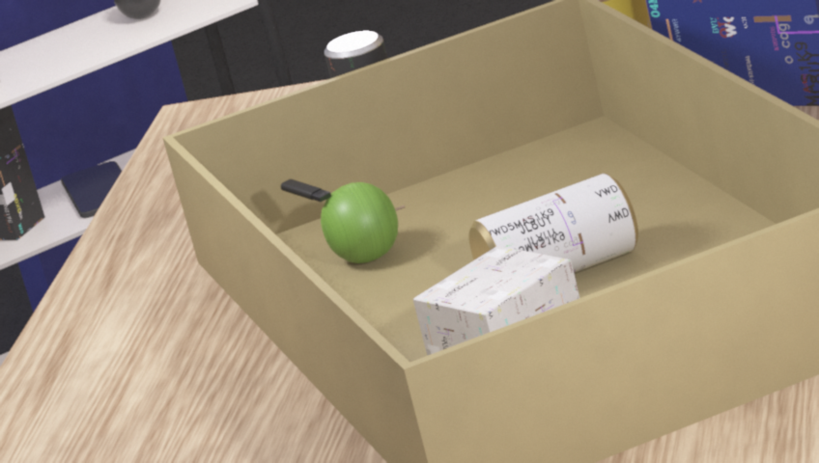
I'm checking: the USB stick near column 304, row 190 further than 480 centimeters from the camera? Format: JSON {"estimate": false}
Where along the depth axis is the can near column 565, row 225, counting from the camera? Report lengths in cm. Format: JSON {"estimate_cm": 233}
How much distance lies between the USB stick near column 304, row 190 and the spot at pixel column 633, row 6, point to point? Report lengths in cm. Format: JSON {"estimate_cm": 42}
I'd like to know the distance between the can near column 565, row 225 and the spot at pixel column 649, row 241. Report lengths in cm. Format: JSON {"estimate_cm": 9}
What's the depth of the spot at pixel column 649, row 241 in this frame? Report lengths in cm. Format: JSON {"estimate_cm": 239}
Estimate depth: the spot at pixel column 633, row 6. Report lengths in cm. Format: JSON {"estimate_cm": 273}
